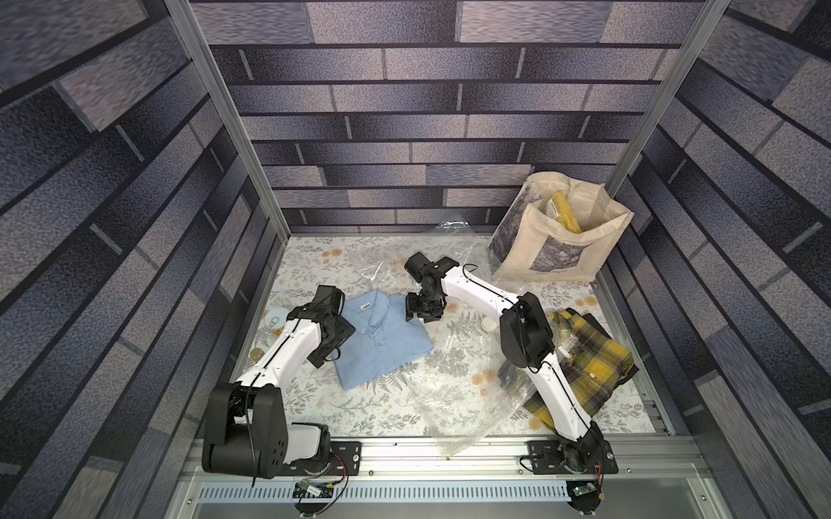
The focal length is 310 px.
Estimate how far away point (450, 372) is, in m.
0.895
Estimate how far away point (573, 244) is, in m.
0.882
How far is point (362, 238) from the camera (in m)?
1.229
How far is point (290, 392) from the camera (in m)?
0.859
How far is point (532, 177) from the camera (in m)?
1.045
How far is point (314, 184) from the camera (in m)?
1.093
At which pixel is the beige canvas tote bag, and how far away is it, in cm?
(547, 226), 89.1 cm
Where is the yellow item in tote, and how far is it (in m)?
(557, 208), 0.991 m
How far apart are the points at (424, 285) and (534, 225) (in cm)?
39.4
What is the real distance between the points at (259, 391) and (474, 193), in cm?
92.1
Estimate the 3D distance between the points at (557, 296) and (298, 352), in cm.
85.2
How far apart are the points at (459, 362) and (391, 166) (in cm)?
66.1
